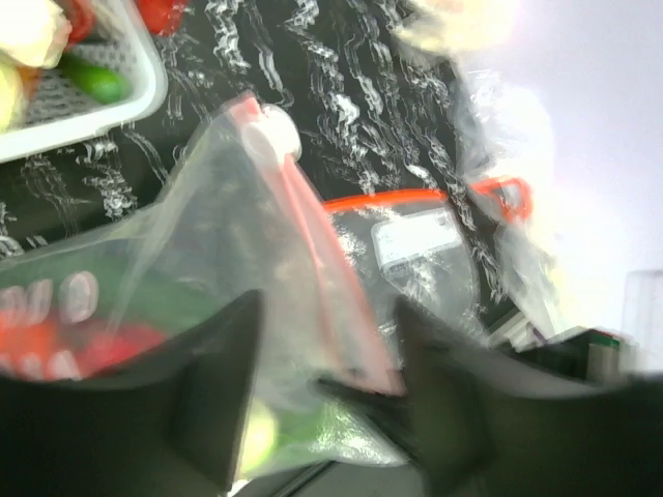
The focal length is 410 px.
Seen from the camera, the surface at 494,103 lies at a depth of 24.9 inches.
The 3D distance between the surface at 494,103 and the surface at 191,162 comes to 18.8 inches.
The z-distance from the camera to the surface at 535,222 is 25.1 inches.
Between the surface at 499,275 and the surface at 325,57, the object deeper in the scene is the surface at 499,275.
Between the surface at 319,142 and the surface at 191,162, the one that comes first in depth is the surface at 191,162.
